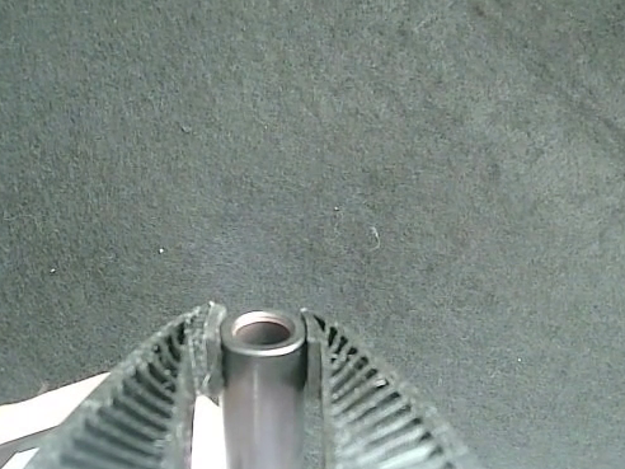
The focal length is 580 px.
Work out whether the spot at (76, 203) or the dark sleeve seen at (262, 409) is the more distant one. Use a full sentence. Between the spot at (76, 203) and the dark sleeve seen at (262, 409), the greater distance from the camera belongs to the spot at (76, 203).
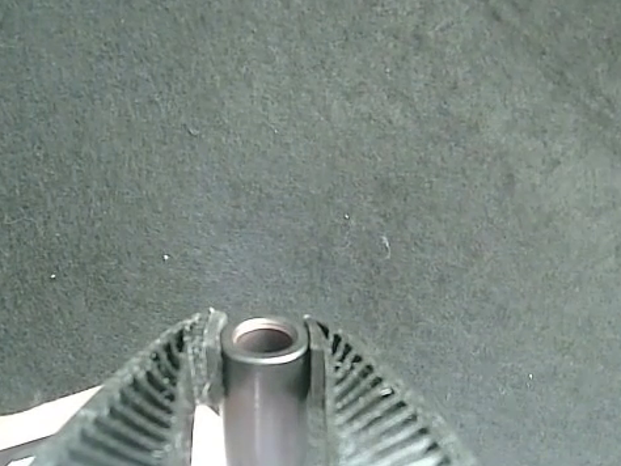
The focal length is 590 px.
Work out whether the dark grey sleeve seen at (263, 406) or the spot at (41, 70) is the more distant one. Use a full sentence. Between the dark grey sleeve seen at (263, 406) and the spot at (41, 70), the greater distance from the camera belongs to the spot at (41, 70).
